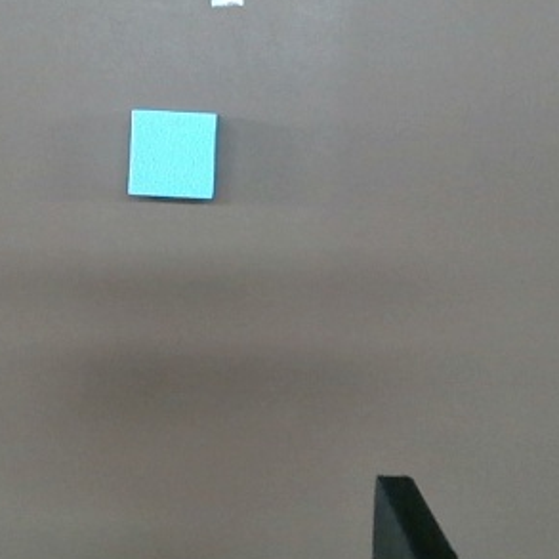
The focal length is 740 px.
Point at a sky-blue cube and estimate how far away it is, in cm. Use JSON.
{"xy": [172, 145], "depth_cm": 52.3}
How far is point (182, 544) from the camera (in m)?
0.63
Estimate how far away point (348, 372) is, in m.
0.60
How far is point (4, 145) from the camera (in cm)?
58.0
